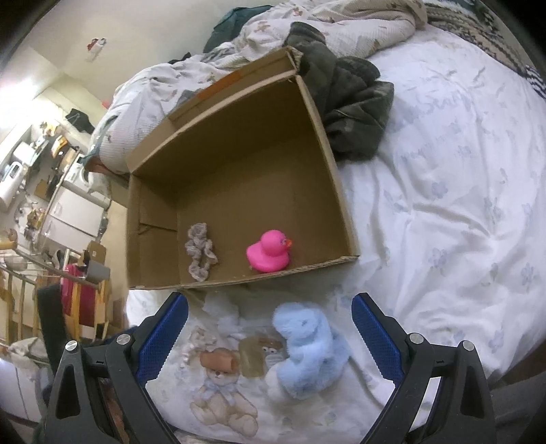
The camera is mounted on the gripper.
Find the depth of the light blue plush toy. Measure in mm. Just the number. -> 136
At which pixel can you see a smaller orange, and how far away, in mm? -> Not found
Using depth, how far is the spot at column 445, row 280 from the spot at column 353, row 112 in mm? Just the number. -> 218
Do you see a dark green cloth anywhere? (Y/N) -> Y
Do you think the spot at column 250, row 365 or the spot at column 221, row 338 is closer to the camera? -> spot at column 250, row 365
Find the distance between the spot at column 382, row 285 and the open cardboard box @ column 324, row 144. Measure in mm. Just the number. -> 139
